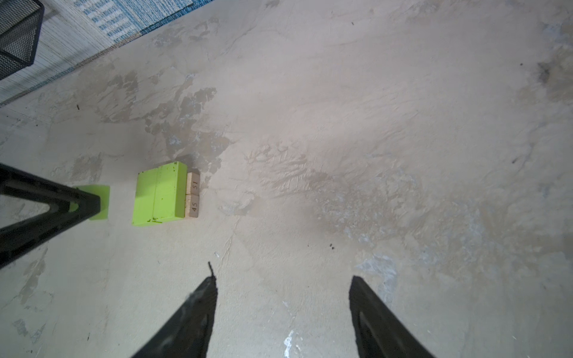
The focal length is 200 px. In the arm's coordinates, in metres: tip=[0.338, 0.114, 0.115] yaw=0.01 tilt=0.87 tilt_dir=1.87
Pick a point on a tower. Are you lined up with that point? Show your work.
Tower: pixel (160, 193)
Where the gripper would land if it went straight down: (315, 274)
Gap right in the image ≈ -0.165 m
Gap up in the image ≈ 0.077 m
Image right, in the arm's axes = (cos(yaw), sin(yaw)) = (cos(0.01), sin(0.01)) = (1.000, 0.010)
Image up, in the arm's axes = (-sin(yaw), cos(yaw)) = (-0.010, 1.000)
Move = gap right × image right + gap up × image up = -0.165 × (1.000, 0.010) + 0.077 × (-0.010, 1.000) = (-0.166, 0.075) m
Target = tip + move = (0.338, 0.114) + (-0.166, 0.075) = (0.172, 0.189) m
Length of the move = √((-0.166)² + 0.075²) = 0.182 m
Lined up (within 0.02 m)? 0.182 ≥ 0.02, so no
